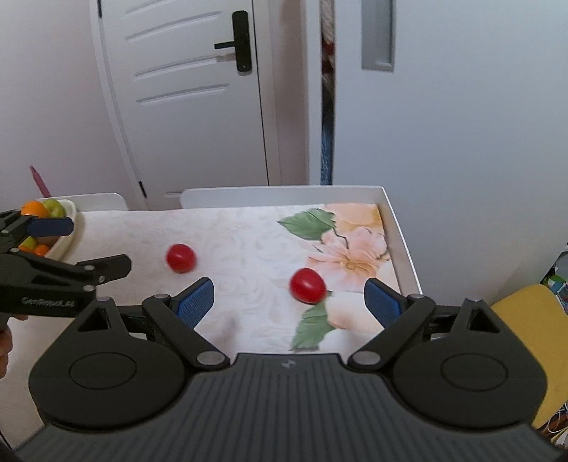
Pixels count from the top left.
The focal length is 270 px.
In camera coordinates, the small red fruit @ (x=180, y=257) has a depth of 10.5 inches.
For the larger red tomato @ (x=308, y=288), the width is 1.4 inches.
Looking through the camera, the larger red tomato @ (x=308, y=288) is about 9.2 inches away.
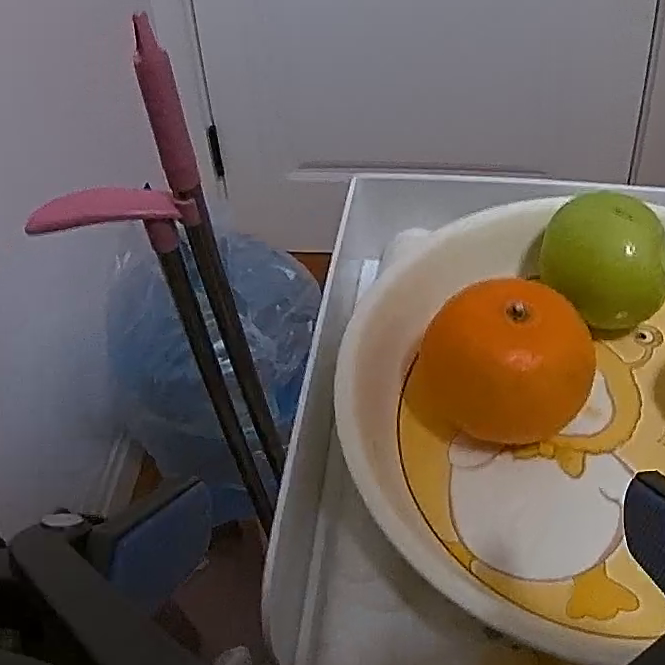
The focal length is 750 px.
In camera coordinates, the green apple has a depth of 10.4 inches.
For the big orange @ (x=508, y=356), the width is 2.2 inches.
Looking through the camera, the big orange @ (x=508, y=356) is about 9.0 inches away.
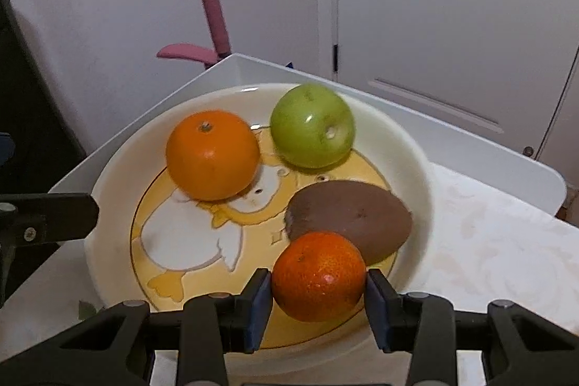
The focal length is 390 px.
In camera coordinates, the orange fruit @ (x=212, y=152) has a depth of 8.4 inches.
For the orange fruit @ (x=212, y=152), the width is 2.2 inches.
Looking through the camera, the plate is about 8.5 inches away.
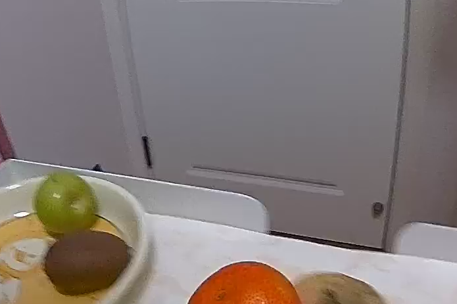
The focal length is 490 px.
In camera coordinates, the brown kiwi @ (x=84, y=260) has a depth of 13.1 inches.
For the brown kiwi @ (x=84, y=260), the width is 1.8 inches.
Looking through the camera, the little green apple @ (x=66, y=205) is about 15.1 inches away.
